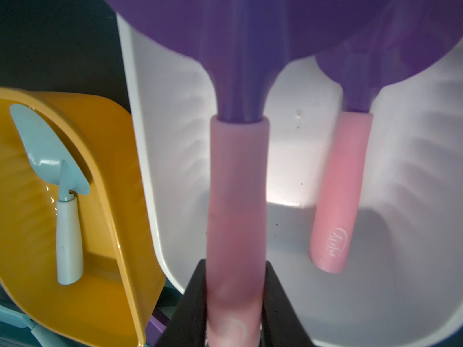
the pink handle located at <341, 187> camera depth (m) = 0.124
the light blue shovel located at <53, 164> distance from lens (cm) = 19.7
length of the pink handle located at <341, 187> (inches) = 4.0
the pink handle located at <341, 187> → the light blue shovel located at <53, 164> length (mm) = 258
